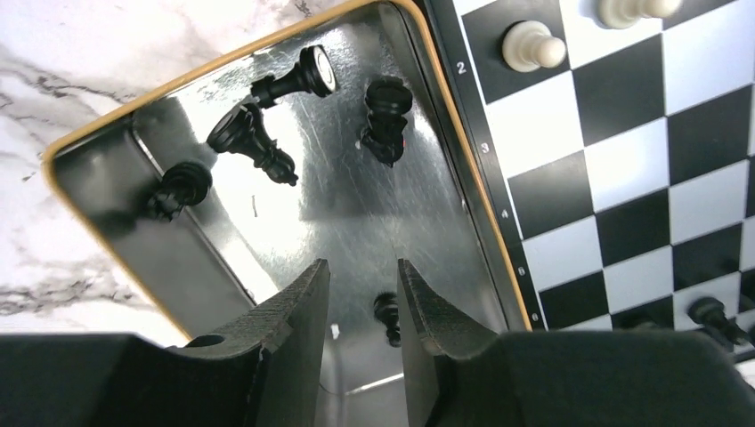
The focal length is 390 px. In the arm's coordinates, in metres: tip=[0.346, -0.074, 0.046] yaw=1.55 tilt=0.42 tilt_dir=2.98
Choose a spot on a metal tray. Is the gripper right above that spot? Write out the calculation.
Metal tray: pixel (365, 213)
Spot straight below the gripper: (360, 228)
Gap right in the picture ≈ 0.003 m
Gap up in the picture ≈ 0.007 m
Picture right, in the arm's axes = (cos(yaw), sin(yaw)) = (cos(1.55), sin(1.55)) = (0.021, 1.000)
Picture up, in the arm's axes = (-sin(yaw), cos(yaw)) = (-1.000, 0.021)
Move = gap right × picture right + gap up × picture up = 0.003 × (0.021, 1.000) + 0.007 × (-1.000, 0.021) = (-0.007, 0.003) m
New position = tip + move = (0.346, -0.074) + (-0.007, 0.003) = (0.339, -0.071) m
Distance to move = √((-0.007)² + 0.003²) = 0.008 m
Lined up (within 0.02 m)? 0.008 < 0.02, so yes
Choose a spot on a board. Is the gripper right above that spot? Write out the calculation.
Board: pixel (612, 135)
Spot straight below the gripper: (360, 228)
Gap right in the picture ≈ 0.098 m
Gap up in the picture ≈ 0.046 m
Picture right, in the arm's axes = (cos(yaw), sin(yaw)) = (cos(1.55), sin(1.55)) = (0.021, 1.000)
Picture up, in the arm's axes = (-sin(yaw), cos(yaw)) = (-1.000, 0.021)
Move = gap right × picture right + gap up × picture up = 0.098 × (0.021, 1.000) + 0.046 × (-1.000, 0.021) = (-0.044, 0.099) m
New position = tip + move = (0.346, -0.074) + (-0.044, 0.099) = (0.302, 0.025) m
Distance to move = √((-0.044)² + 0.099²) = 0.108 m
Lined up (within 0.02 m)? 0.108 ≥ 0.02, so no
